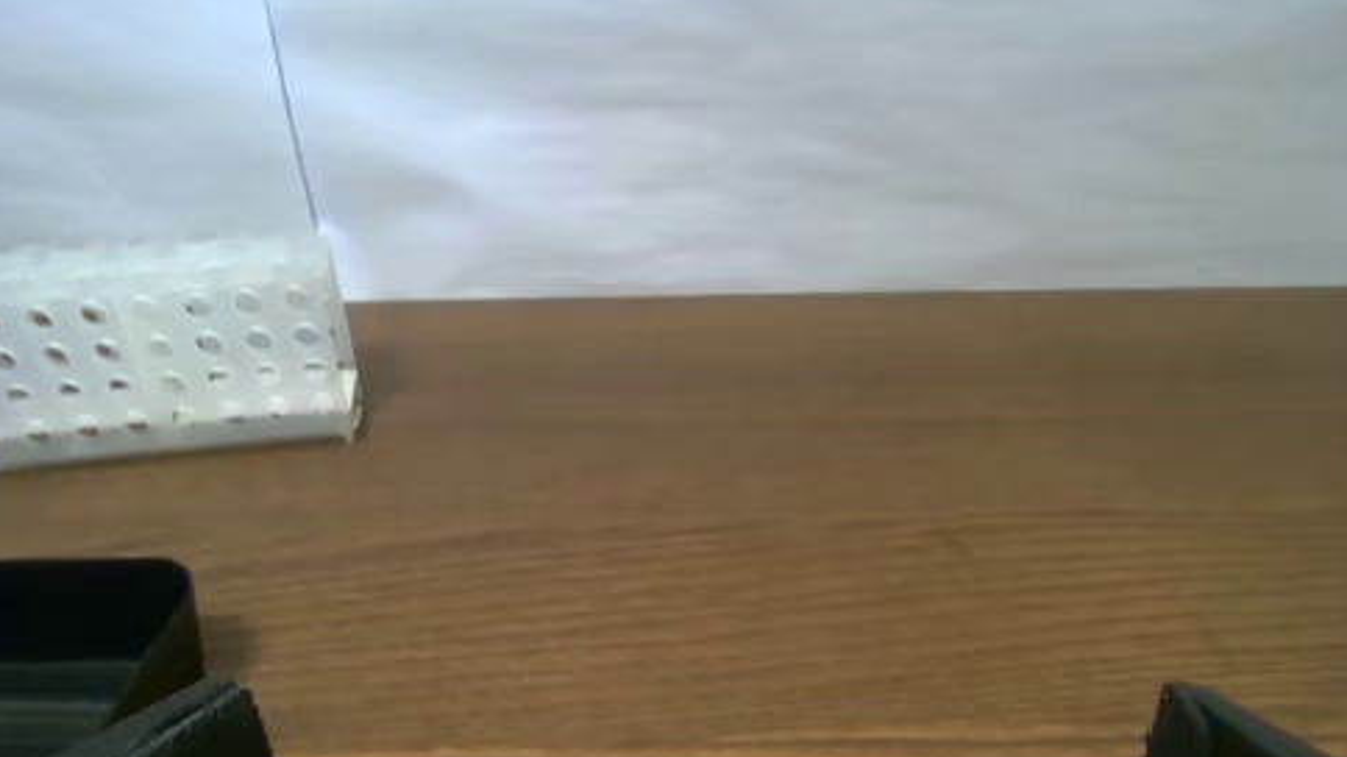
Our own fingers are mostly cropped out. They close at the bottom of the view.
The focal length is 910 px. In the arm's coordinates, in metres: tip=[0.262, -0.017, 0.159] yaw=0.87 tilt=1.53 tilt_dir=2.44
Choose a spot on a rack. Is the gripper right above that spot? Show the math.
Rack: at (129, 352)
Going straight down, the gripper lands: below the image
Offset right in the image ≈ -0.278 m
Offset up in the image ≈ 0.319 m
Image right, in the arm's axes = (cos(yaw), sin(yaw)) = (cos(0.87), sin(0.87)) = (0.645, 0.764)
Image up, in the arm's axes = (-sin(yaw), cos(yaw)) = (-0.764, 0.645)
Move = offset right × image right + offset up × image up = -0.278 × (0.645, 0.764) + 0.319 × (-0.764, 0.645) = (-0.423, -0.007) m
New position = tip + move = (0.262, -0.017) + (-0.423, -0.007) = (-0.161, -0.024) m
Length of the move = √((-0.423)² + (-0.007)²) = 0.423 m
Lined up (within 0.02 m)? 0.423 ≥ 0.02, so no
